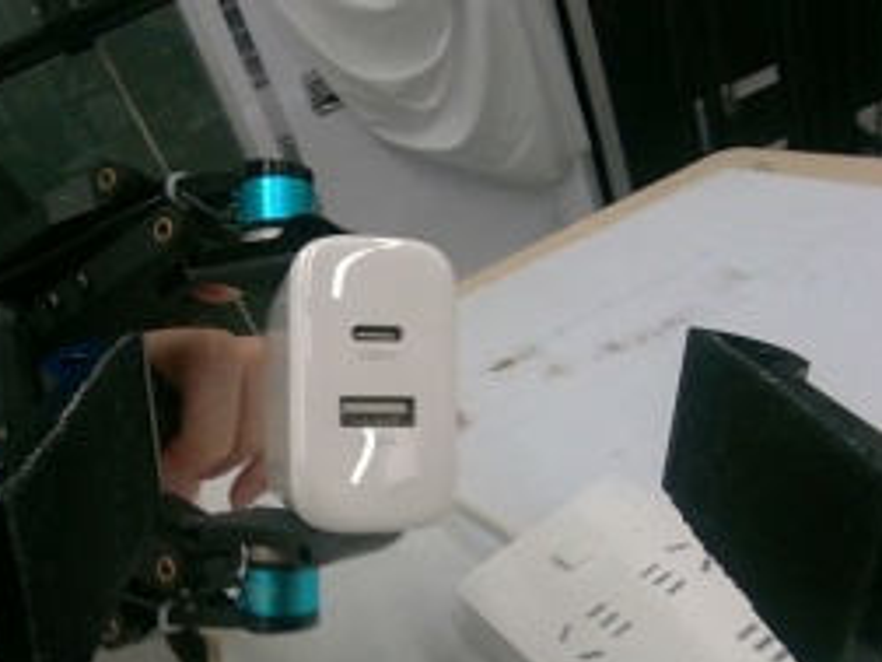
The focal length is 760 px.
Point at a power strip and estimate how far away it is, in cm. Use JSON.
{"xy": [624, 628], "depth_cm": 25.6}
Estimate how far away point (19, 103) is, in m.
1.895
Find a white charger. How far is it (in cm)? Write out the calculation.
Location: (362, 323)
Endpoints: (362, 236), (362, 530)
Span in pixels = 530 - 236 = 294 px
True span ≈ 4.7 cm
Depth = focal length * true span / span in pixels = 760 * 4.7 / 294 = 12.1 cm
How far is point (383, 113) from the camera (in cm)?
174.4
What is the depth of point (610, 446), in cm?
39.1
